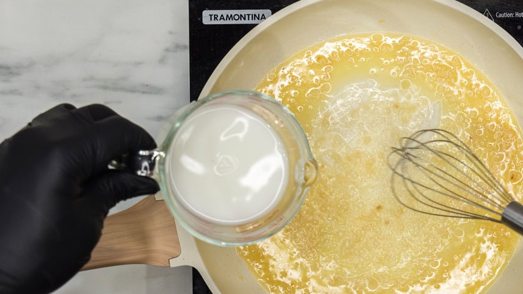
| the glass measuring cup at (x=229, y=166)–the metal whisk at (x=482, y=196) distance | 0.20 meters |
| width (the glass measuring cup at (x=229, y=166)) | 0.11 meters |
